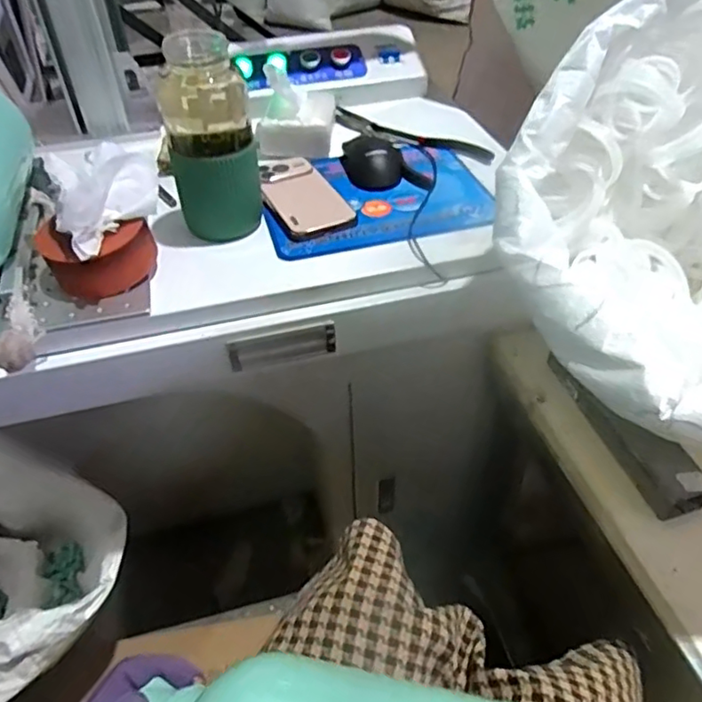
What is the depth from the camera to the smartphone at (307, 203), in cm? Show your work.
Opposite edges: (269, 160), (327, 232)
Physical span across the view: about 10.6 cm
Apparent span = sqrt((327 - 269)^2 + (232 - 160)^2) = 92 px
Focal length: about 610 px
Distance = focal length * physical span / apparent span = 610 * 10.6 / 92 = 70.3 cm
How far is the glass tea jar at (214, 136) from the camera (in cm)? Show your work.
Opposite edges: (190, 30), (228, 242)
Physical span across the view: about 21.8 cm
Apparent span = sqrt((228 - 190)^2 + (242 - 30)^2) = 215 px
Distance = focal length * physical span / apparent span = 610 * 21.8 / 215 = 61.9 cm
